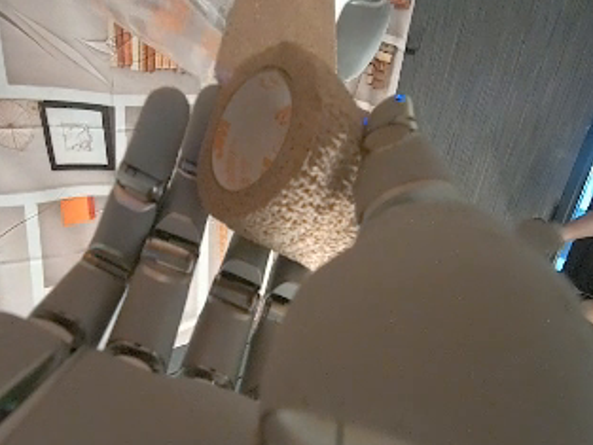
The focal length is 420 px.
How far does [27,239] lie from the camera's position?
0.618 m

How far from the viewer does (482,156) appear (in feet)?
6.517

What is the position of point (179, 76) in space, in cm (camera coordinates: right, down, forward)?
(-21.3, -23.7, 76.4)

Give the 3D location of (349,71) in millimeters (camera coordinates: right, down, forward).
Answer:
(42, -117, 388)

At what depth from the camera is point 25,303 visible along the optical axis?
25.28 inches

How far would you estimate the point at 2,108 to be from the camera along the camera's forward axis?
562 mm

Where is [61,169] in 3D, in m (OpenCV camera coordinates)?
(-0.378, -0.079, 0.647)

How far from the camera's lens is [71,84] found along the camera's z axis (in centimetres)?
62.8

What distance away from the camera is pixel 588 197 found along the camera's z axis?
1.788 meters

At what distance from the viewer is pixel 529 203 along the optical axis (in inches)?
74.94

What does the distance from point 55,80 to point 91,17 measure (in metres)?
0.100

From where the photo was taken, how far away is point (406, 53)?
2.126 meters

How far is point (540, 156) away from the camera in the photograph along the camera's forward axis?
1866 mm

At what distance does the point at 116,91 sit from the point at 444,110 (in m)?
1.685

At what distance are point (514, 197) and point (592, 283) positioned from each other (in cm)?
41.2
